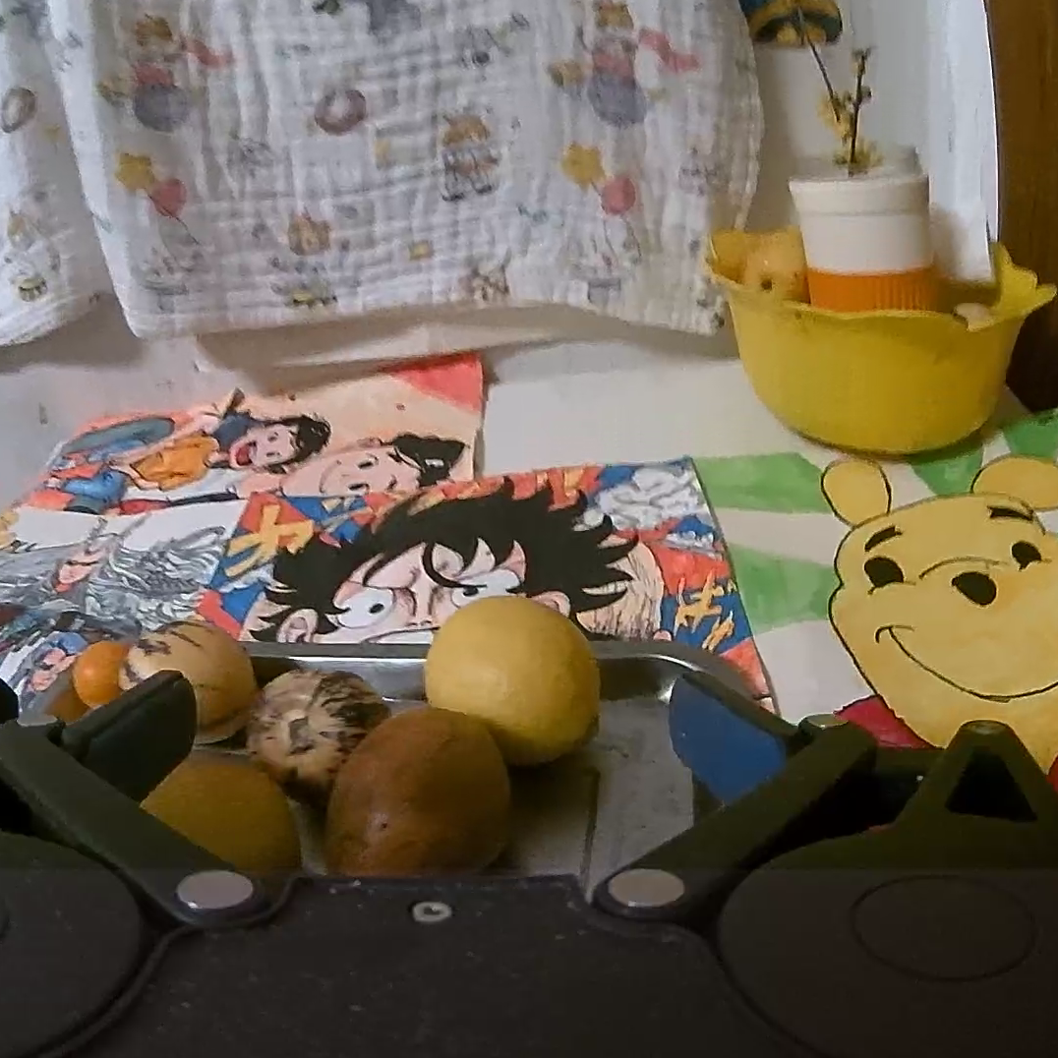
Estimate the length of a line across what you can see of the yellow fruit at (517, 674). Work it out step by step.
True size ≈ 6.0 cm
Edges: (446, 622), (590, 729)
Size in the image = √((590 − 446)² + (729 − 622)²) = 179 px
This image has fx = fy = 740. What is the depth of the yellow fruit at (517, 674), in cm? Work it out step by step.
Distance from the camera = focal length × true size / size in the image = 740 × 6.0 / 179 = 24.8 cm
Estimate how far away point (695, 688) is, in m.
0.119
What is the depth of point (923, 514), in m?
0.318
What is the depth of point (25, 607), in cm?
39.4
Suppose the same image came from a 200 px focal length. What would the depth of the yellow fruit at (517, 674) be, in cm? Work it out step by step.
Distance from the camera = focal length × true size / size in the image = 200 × 6.0 / 179 = 6.7 cm
